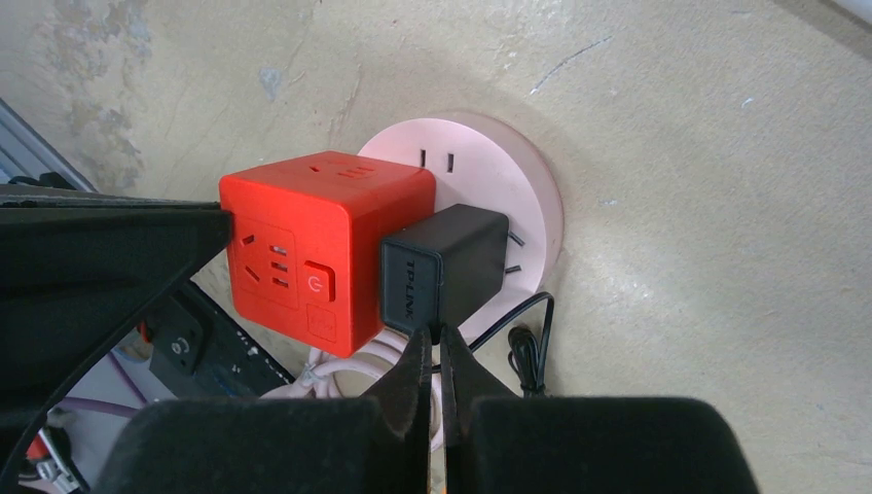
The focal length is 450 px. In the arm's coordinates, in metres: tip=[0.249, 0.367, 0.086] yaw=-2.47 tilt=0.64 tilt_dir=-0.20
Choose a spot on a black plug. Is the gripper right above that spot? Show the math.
Black plug: pixel (443, 254)
Spot straight below the gripper: (460, 309)
Offset right in the picture ~ 0.001 m
Offset up in the picture ~ 0.027 m
Picture right, in the arm's axes = (cos(yaw), sin(yaw)) = (cos(-2.47), sin(-2.47)) = (-0.783, -0.622)
Picture up, in the arm's axes = (-sin(yaw), cos(yaw)) = (0.622, -0.783)
Move = offset right * picture right + offset up * picture up = 0.001 * (-0.783, -0.622) + 0.027 * (0.622, -0.783) = (0.016, -0.022) m
Target = tip + move = (0.249, 0.367) + (0.016, -0.022) = (0.265, 0.345) m
Distance to move = sqrt(0.016**2 + (-0.022)**2) = 0.027 m
Lined up (within 0.02 m)? 0.027 >= 0.02, so no
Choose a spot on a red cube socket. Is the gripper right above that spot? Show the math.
Red cube socket: pixel (316, 205)
Spot straight below the gripper: (460, 309)
Offset right in the picture ~ -0.038 m
Offset up in the picture ~ 0.040 m
Picture right, in the arm's axes = (cos(yaw), sin(yaw)) = (cos(-2.47), sin(-2.47)) = (-0.783, -0.622)
Picture up, in the arm's axes = (-sin(yaw), cos(yaw)) = (0.622, -0.783)
Move = offset right * picture right + offset up * picture up = -0.038 * (-0.783, -0.622) + 0.040 * (0.622, -0.783) = (0.055, -0.008) m
Target = tip + move = (0.249, 0.367) + (0.055, -0.008) = (0.304, 0.359) m
Distance to move = sqrt(0.055**2 + (-0.008)**2) = 0.056 m
Lined up (within 0.02 m)? 0.056 >= 0.02, so no
